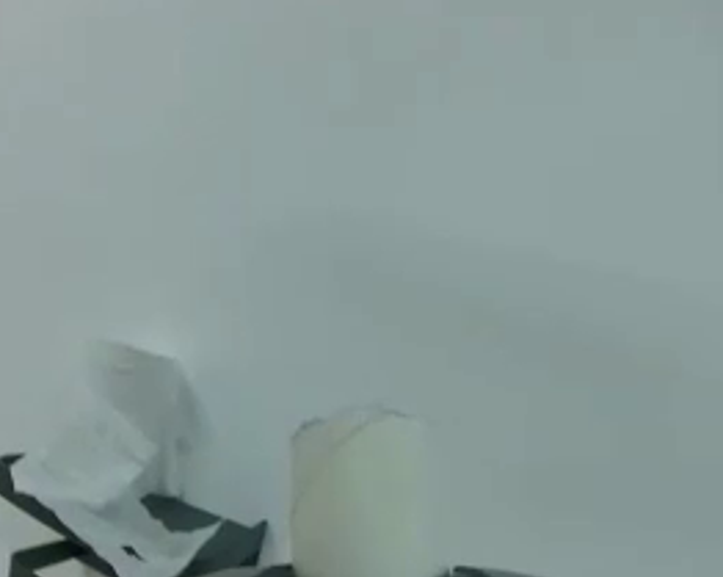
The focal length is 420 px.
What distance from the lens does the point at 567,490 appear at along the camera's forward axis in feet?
0.73

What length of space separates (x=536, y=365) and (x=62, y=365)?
373 mm

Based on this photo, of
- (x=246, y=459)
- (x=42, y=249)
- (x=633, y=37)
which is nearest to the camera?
(x=246, y=459)

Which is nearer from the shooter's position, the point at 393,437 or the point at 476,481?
the point at 393,437

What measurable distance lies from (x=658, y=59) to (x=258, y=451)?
44.8 centimetres

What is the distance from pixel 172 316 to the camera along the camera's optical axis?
30.0cm

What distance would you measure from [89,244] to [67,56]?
0.29m

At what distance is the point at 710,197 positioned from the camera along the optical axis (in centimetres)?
25.7

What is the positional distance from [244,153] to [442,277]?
0.19 m

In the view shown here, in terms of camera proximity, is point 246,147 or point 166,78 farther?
point 166,78

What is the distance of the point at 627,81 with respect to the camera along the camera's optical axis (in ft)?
0.96

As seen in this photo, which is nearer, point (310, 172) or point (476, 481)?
point (476, 481)

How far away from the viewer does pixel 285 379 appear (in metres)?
0.27

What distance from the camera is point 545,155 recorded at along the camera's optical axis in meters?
0.28

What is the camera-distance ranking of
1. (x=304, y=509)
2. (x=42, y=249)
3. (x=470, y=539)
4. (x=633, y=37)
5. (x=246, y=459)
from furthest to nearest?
1. (x=42, y=249)
2. (x=633, y=37)
3. (x=246, y=459)
4. (x=470, y=539)
5. (x=304, y=509)

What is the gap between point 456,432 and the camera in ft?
0.80

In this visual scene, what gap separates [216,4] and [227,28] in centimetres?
5.2

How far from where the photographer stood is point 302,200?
306 mm

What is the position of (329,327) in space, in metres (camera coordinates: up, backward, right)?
(-0.025, -0.276, -0.021)

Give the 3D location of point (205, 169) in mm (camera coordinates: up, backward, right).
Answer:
(99, -330, -126)

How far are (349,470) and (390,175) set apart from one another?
236 mm

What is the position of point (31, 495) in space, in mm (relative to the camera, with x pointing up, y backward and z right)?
(-112, -185, -194)

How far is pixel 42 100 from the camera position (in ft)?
1.36
